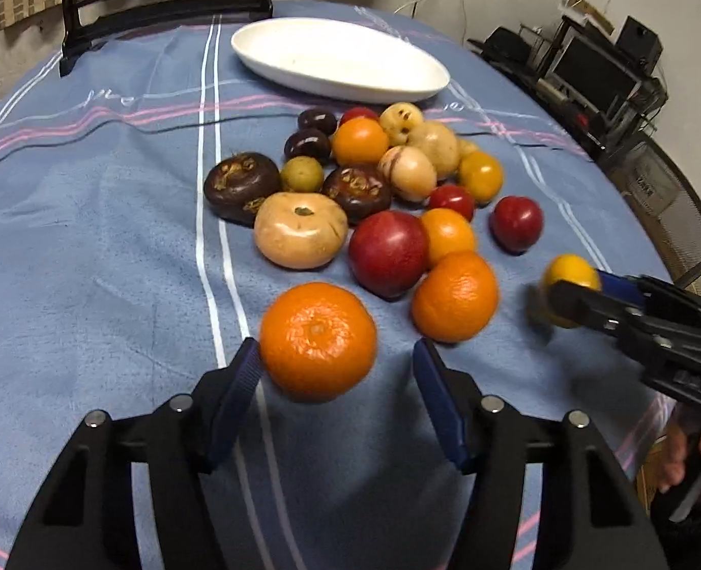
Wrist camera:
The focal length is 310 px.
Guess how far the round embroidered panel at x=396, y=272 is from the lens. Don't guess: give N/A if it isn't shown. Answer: N/A
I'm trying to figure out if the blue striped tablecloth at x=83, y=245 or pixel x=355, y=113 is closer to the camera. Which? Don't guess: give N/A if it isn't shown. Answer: Should be the blue striped tablecloth at x=83, y=245.
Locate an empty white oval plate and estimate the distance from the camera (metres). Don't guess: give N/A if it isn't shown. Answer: x=337, y=59, 0.310 m
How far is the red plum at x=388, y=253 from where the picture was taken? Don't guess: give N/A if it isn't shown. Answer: It's 0.138 m away.
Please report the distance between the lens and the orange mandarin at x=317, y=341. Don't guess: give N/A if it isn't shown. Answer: Approximately 0.105 m.
